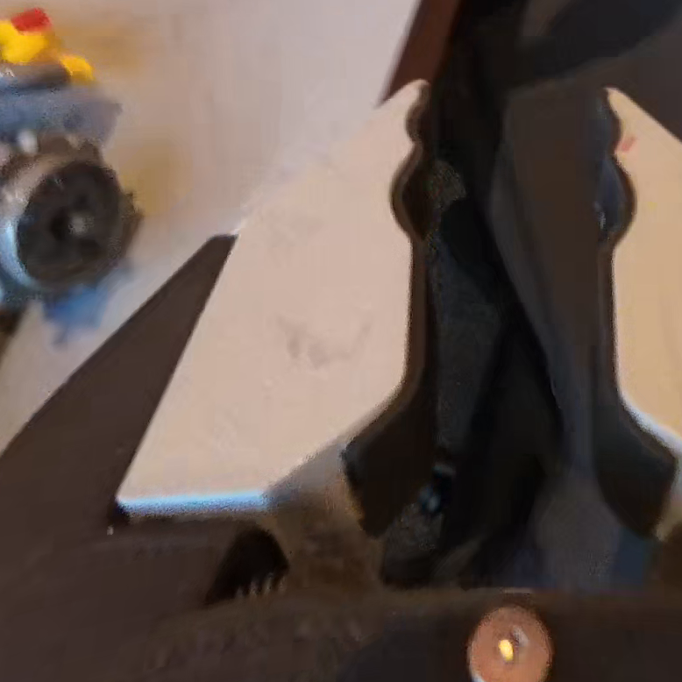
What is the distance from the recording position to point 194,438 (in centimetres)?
7.9

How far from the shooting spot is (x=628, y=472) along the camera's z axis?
0.073 m

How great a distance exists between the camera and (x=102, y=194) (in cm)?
18.4

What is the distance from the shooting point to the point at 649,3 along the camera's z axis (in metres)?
0.262
